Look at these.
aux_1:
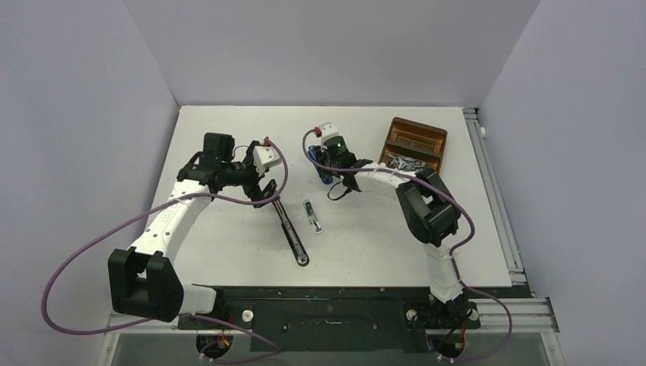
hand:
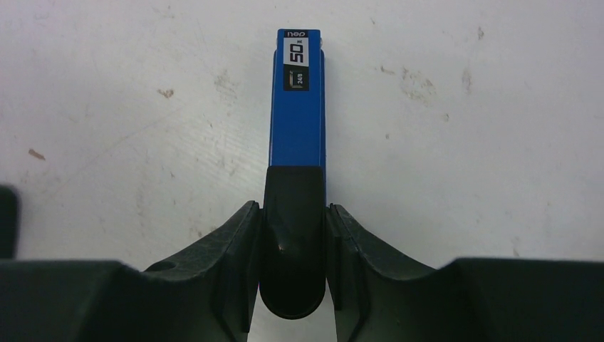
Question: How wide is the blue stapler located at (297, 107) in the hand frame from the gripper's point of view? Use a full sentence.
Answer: From the image, the width of the blue stapler located at (297, 107) in the hand frame is estimated at 2.6 centimeters.

